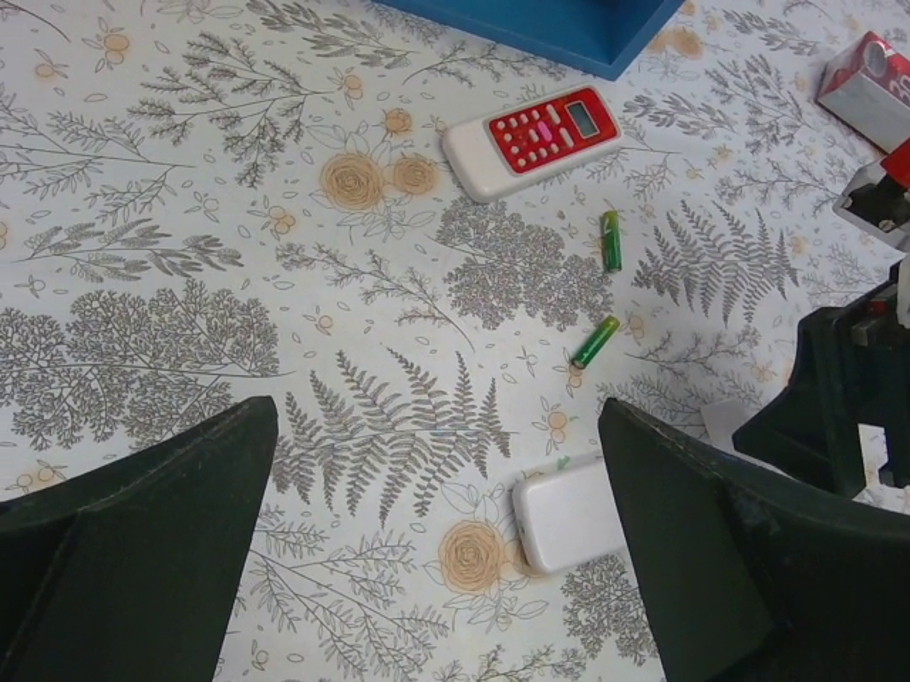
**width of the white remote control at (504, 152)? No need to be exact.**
~5 cm

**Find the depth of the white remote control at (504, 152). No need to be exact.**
~37 cm

